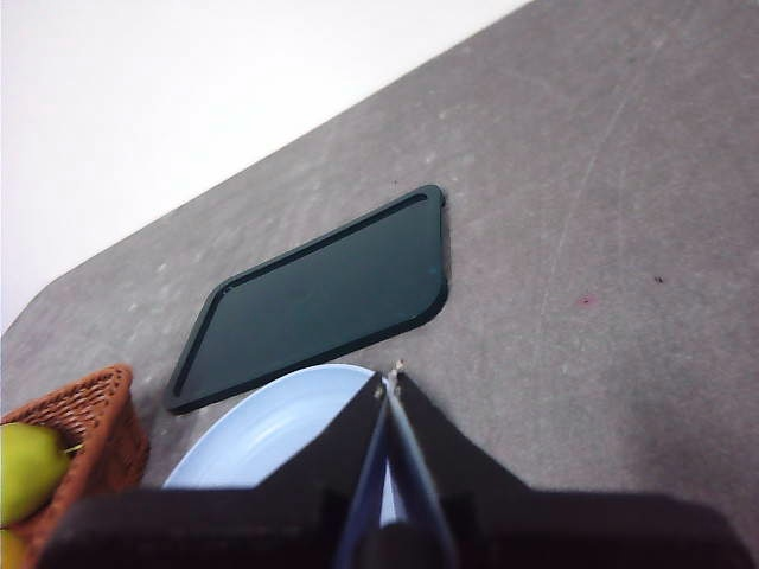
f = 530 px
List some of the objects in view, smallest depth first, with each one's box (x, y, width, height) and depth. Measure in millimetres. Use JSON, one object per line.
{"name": "light blue plate", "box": [164, 364, 210, 124], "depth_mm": 352}
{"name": "dark green tray", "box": [164, 185, 283, 229], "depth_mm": 409}
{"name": "yellow fruit", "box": [0, 423, 70, 103], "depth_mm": 410}
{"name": "brown wicker basket", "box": [1, 364, 148, 205], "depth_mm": 436}

